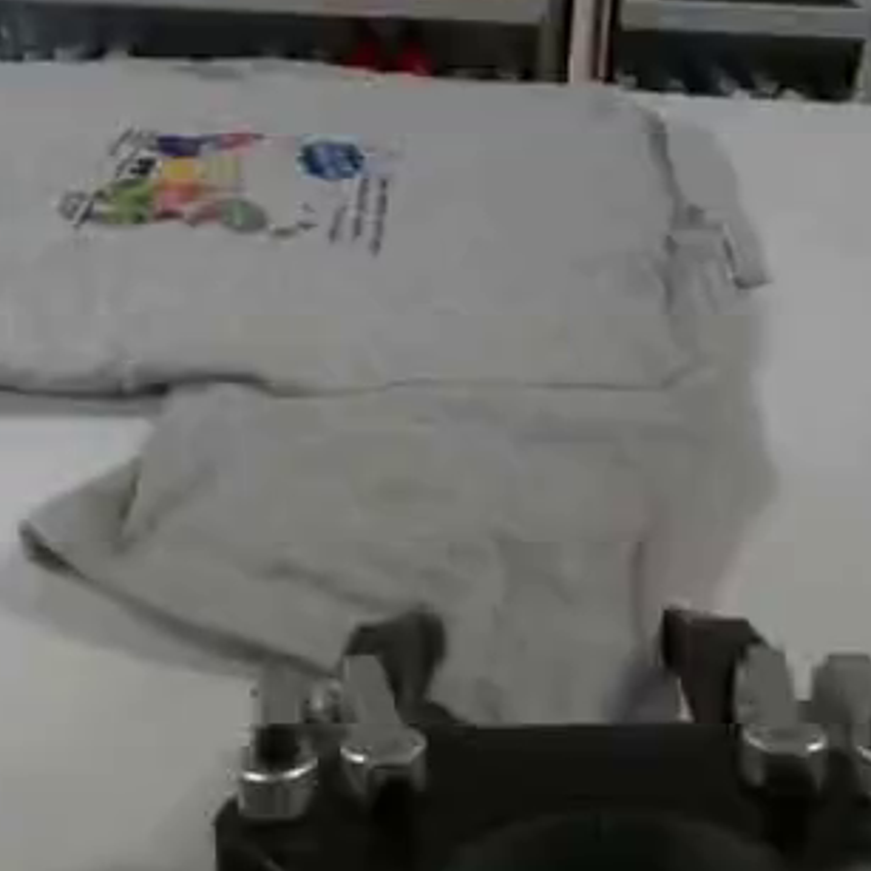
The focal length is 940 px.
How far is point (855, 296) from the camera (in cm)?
39.0
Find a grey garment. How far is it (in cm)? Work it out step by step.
Location: (316, 514)
Endpoints: (64, 562), (685, 547)
Apparent size = √((685 − 64)² + (562 − 547)²) = 621 px
Physical size ≈ 15.5 cm
Depth = focal length × physical size / apparent size = 940 × 15.5 / 621 = 23.5 cm
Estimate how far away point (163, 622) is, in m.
0.215
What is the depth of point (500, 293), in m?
0.355
